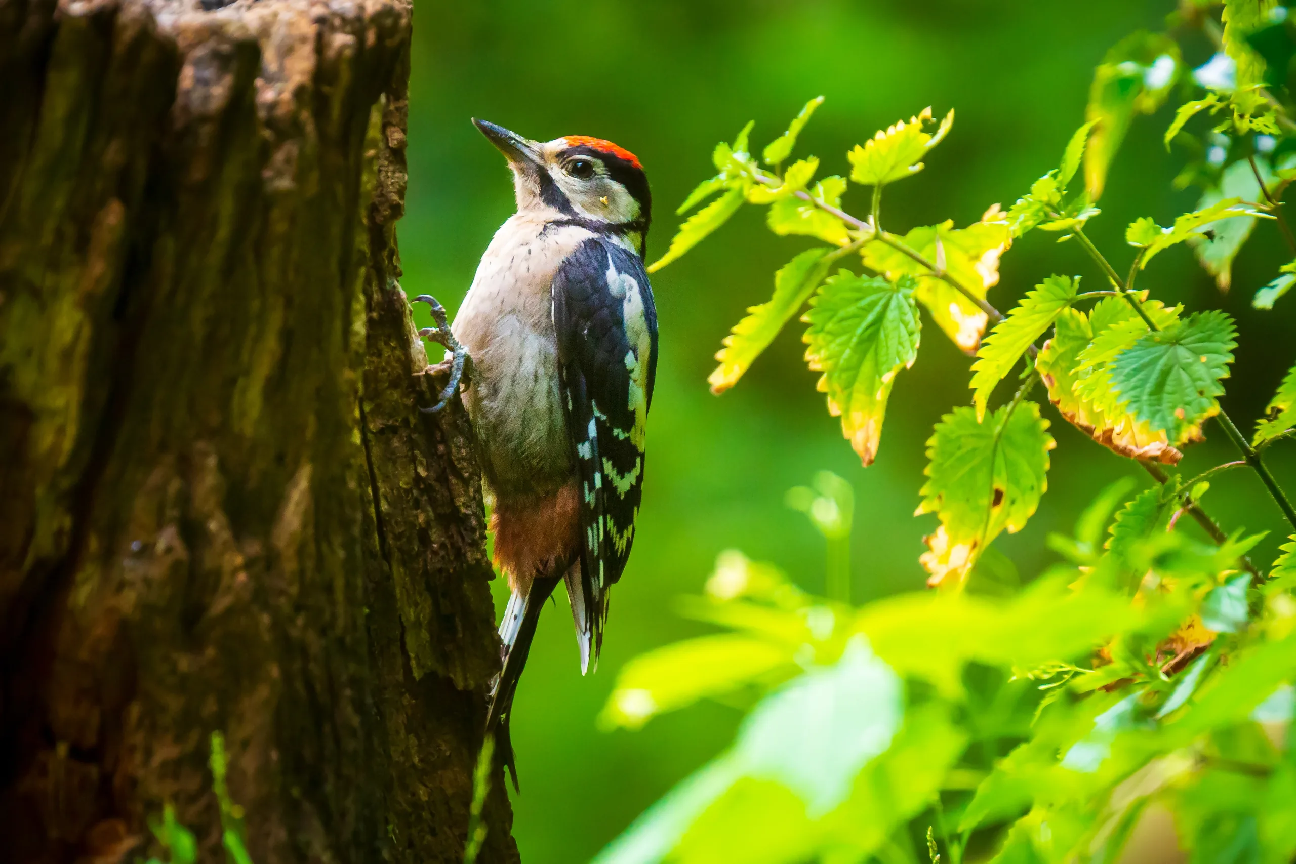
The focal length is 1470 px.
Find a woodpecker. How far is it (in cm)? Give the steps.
Position in the image: (556, 383)
Edges: (515, 783), (572, 135)
Apparent span = √((572 − 515)² + (783 − 135)²) = 651 px
Physical span ≈ 14.0 cm
Distance from the camera = focal length × physical span ÷ apparent span = 1470 × 14.0 ÷ 651 = 31.6 cm
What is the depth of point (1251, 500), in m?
0.401
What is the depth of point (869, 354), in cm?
20.8
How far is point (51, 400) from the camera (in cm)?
18.7
